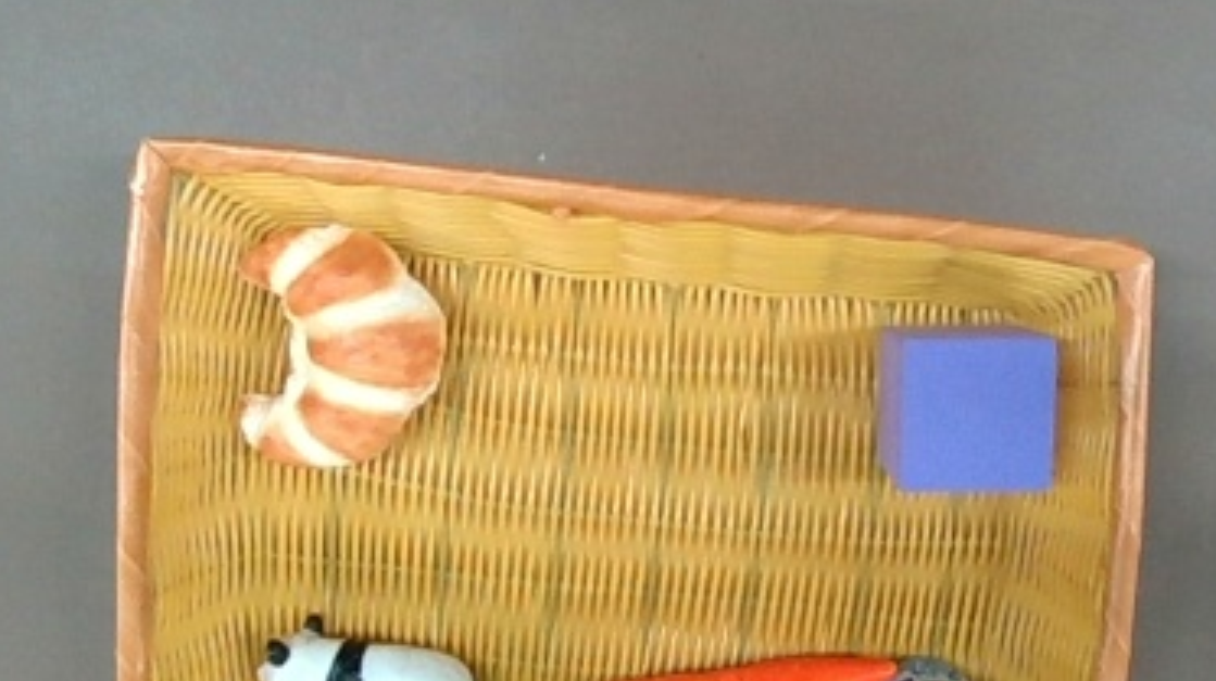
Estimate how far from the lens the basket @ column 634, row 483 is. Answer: 21.6 inches.
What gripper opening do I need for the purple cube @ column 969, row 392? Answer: 2.6 inches.
